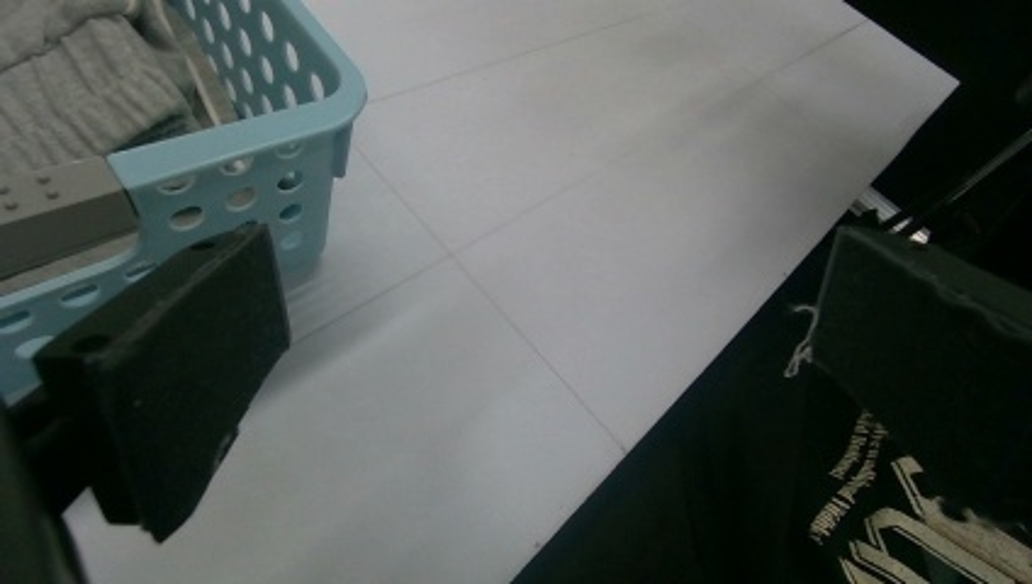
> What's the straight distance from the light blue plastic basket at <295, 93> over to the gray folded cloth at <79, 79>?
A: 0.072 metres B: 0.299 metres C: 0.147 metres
A
